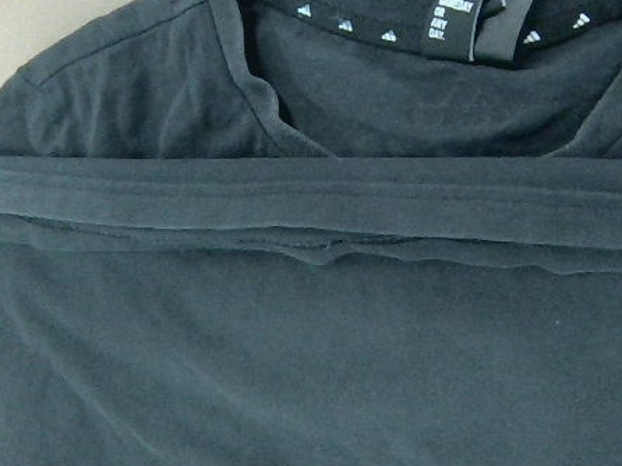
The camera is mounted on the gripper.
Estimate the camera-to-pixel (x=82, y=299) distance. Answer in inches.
Around 14.2 inches.
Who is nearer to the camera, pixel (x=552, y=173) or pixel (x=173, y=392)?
The closer one is pixel (x=552, y=173).
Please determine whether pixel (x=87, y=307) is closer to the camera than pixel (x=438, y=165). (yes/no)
no
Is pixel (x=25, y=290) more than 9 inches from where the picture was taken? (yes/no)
yes
